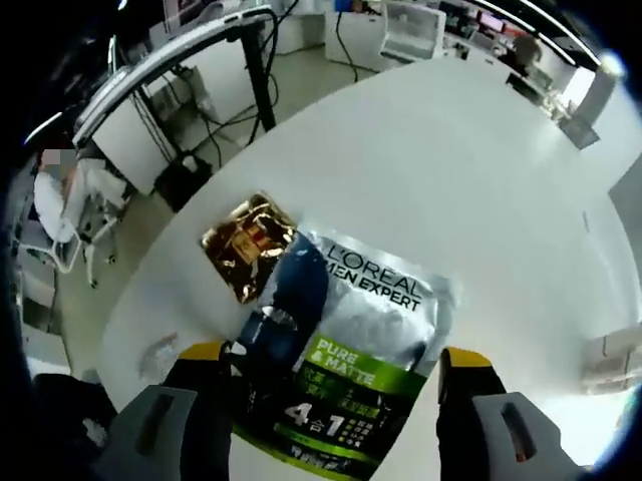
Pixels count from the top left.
Estimate, in the real 3D scene, the distance from the white desk seen at (482, 170) to the gold foil packet seen at (246, 244). 232 mm
depth check: the gold foil packet seen at (246, 244) vs the point at (393, 151), which is farther The point at (393, 151)
Estimate the camera's range to the dark blue tube seen at (287, 306). 121 mm
From the camera, how far is the white desk seen at (482, 170)? 172 mm
